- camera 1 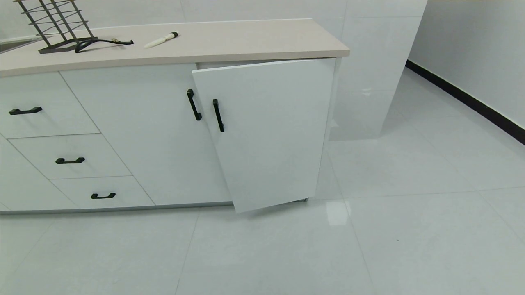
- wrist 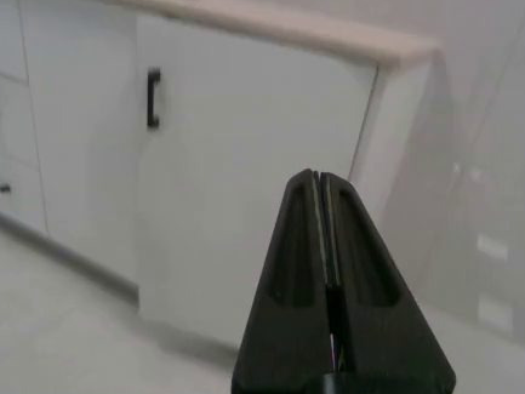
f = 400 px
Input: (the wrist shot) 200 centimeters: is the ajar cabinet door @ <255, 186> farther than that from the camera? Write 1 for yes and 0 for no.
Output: 0
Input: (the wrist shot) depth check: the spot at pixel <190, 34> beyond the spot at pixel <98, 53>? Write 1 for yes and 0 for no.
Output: 0
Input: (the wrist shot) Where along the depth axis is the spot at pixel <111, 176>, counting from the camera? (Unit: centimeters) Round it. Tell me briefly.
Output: Depth: 95 centimeters.
